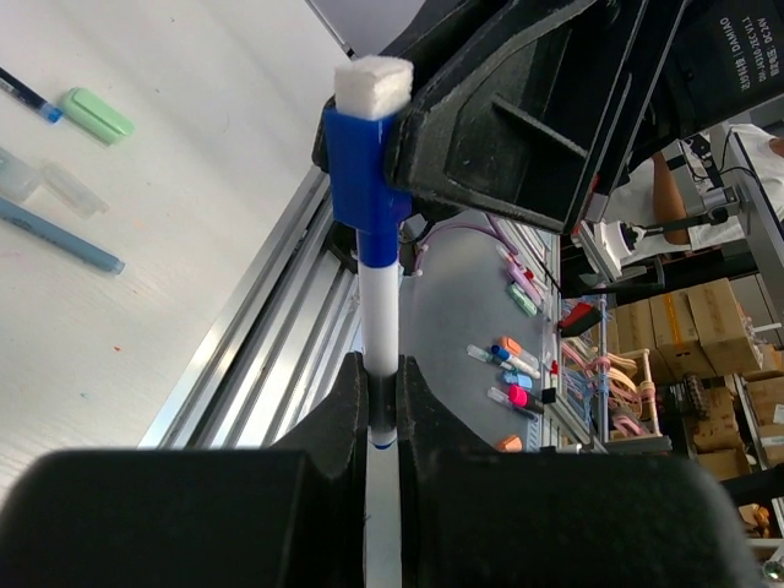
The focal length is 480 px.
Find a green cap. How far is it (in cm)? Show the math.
Position in the image: (99, 113)
Edge pixels: (84, 130), (105, 103)
Span in the image = √((105 − 84)² + (130 − 103)²) = 34 px
True span ≈ 2.5 cm
Distance = focal length × true span ÷ span in the image = 480 × 2.5 ÷ 34 = 35.3 cm
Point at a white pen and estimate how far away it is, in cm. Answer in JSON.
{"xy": [381, 324], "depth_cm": 11.5}
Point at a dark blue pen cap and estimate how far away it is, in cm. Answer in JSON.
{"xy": [365, 172], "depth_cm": 8.6}
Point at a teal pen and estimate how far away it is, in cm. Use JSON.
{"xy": [61, 237], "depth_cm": 30.6}
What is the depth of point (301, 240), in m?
0.499
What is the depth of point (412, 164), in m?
0.085
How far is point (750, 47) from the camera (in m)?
0.181
